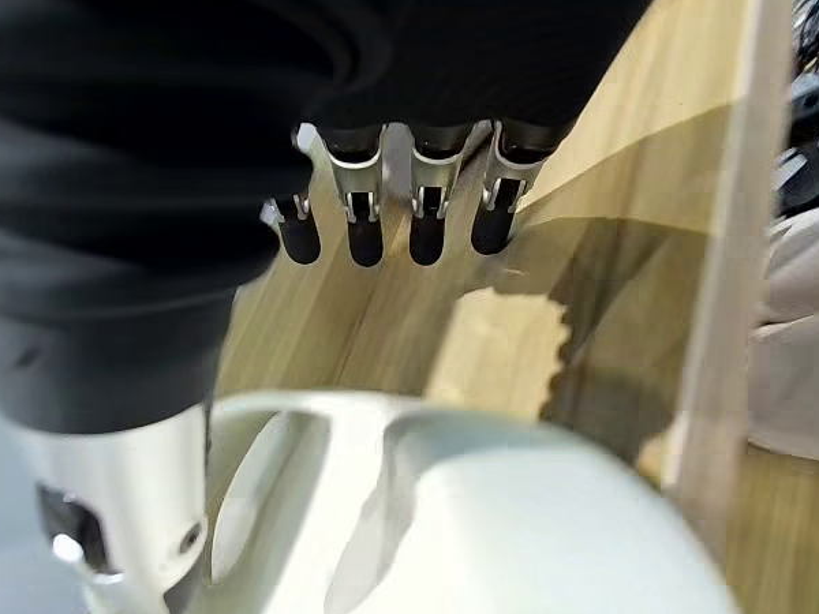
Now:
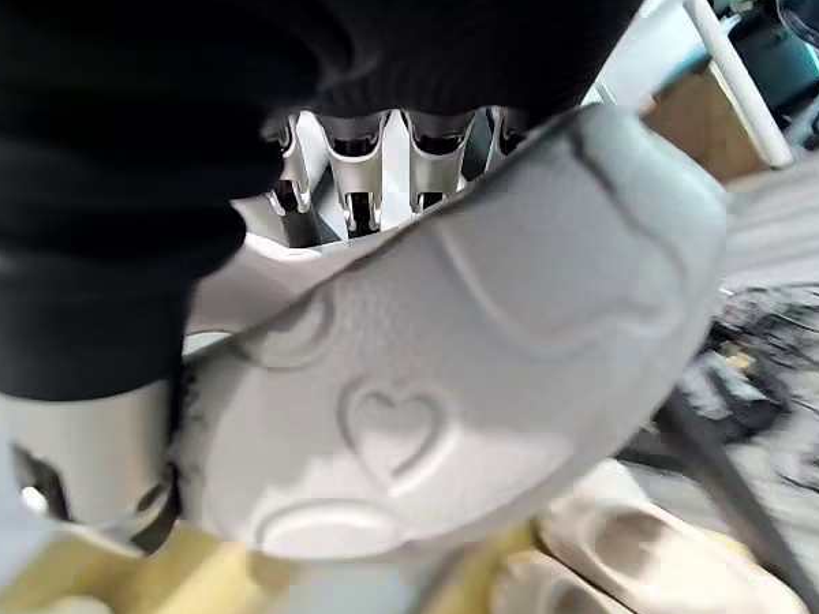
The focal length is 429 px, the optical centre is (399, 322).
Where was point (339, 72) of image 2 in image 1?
on the gripper
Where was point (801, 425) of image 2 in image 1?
out of view
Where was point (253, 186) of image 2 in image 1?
on the gripper
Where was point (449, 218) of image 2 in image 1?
moved
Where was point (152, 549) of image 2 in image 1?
on the gripper
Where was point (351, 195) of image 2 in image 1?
on the gripper
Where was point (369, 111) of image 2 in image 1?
on the gripper
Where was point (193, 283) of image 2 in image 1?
on the gripper
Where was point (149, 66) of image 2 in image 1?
on the gripper
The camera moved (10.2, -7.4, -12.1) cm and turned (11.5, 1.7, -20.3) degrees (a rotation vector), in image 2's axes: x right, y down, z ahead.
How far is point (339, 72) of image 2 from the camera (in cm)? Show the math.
In image 1: it moves with the camera, so can't triangulate
Depth: about 5.7 cm
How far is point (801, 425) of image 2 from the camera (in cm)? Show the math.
In image 1: out of view, so can't triangulate
Depth: about 83.4 cm
